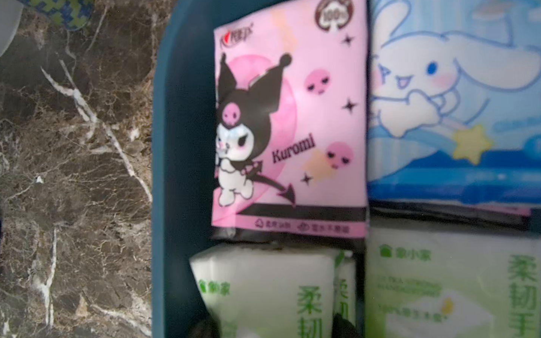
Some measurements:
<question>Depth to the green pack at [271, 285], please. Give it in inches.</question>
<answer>2.8</answer>
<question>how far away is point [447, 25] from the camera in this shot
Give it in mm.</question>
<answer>72</answer>
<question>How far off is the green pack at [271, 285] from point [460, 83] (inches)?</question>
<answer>2.9</answer>
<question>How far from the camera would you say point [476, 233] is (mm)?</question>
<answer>83</answer>
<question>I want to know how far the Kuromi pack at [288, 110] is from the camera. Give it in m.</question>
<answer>0.082</answer>
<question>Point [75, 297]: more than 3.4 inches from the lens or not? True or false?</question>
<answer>True.</answer>
